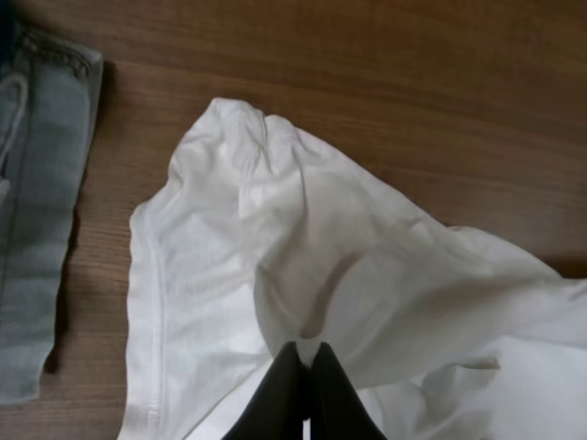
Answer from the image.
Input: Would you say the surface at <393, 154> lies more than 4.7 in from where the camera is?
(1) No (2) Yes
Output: 2
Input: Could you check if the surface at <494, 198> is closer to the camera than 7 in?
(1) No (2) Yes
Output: 1
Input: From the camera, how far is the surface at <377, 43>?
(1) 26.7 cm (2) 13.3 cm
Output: 1
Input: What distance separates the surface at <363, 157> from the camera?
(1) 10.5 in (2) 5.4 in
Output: 1
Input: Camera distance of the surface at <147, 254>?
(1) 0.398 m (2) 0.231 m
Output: 2
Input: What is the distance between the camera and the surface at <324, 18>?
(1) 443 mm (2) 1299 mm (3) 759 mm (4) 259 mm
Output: 4
